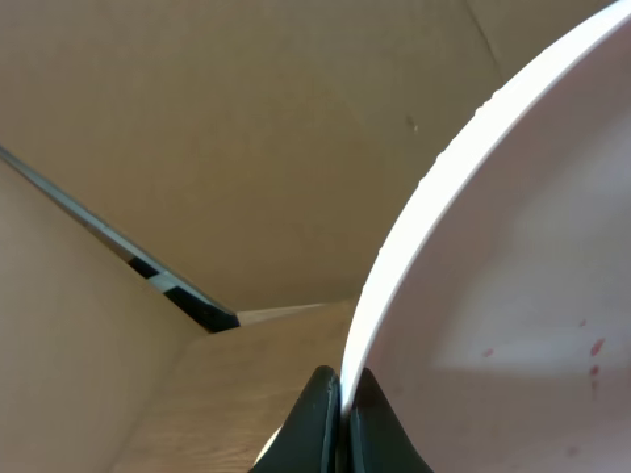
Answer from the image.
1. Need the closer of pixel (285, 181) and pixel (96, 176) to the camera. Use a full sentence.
When pixel (285, 181) and pixel (96, 176) are compared by distance to the camera, the closer is pixel (285, 181).
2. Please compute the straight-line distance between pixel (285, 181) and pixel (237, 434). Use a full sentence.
As the crow flies, pixel (285, 181) to pixel (237, 434) is 386 millimeters.
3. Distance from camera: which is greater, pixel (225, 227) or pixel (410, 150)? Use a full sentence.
Of the pair pixel (225, 227) and pixel (410, 150), the one farther out is pixel (225, 227).
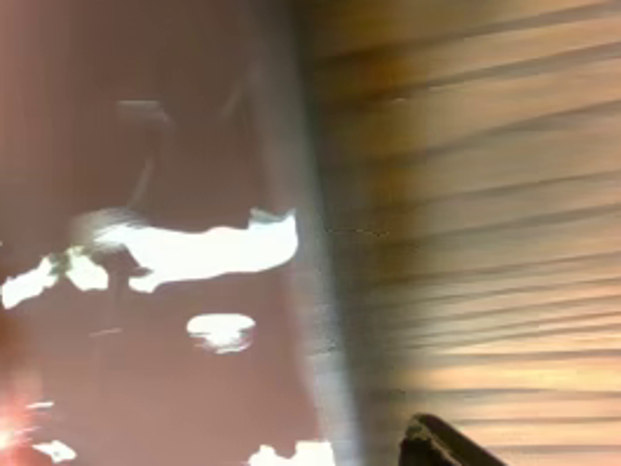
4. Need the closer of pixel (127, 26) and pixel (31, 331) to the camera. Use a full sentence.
When pixel (127, 26) and pixel (31, 331) are compared by distance to the camera, the closer is pixel (127, 26).
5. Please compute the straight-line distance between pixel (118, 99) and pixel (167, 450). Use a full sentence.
As the crow flies, pixel (118, 99) to pixel (167, 450) is 89 millimeters.
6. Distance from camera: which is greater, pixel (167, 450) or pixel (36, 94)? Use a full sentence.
Of the pair pixel (167, 450) and pixel (36, 94), the one farther out is pixel (167, 450).
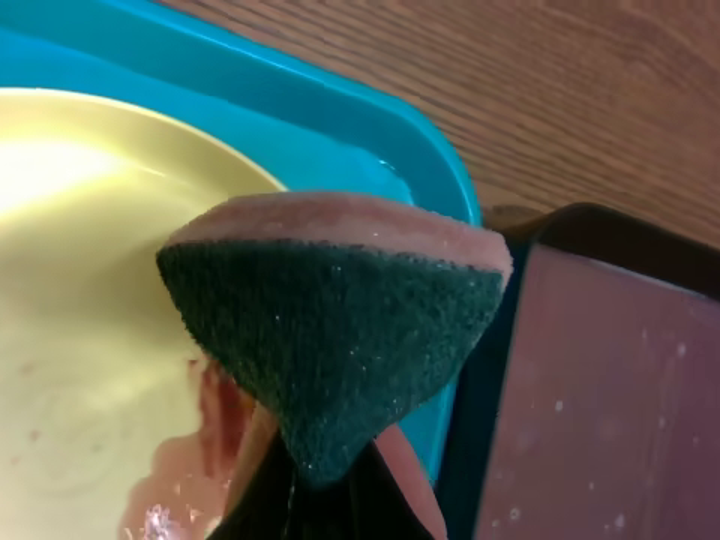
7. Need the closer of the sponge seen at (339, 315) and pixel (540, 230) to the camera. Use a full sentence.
When the sponge seen at (339, 315) and pixel (540, 230) are compared by distance to the camera, the closer is the sponge seen at (339, 315).
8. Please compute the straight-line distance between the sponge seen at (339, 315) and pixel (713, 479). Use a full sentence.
As the crow flies, the sponge seen at (339, 315) to pixel (713, 479) is 255 millimeters.
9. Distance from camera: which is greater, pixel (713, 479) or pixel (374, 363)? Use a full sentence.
Of the pair pixel (713, 479) and pixel (374, 363), the one farther out is pixel (713, 479).
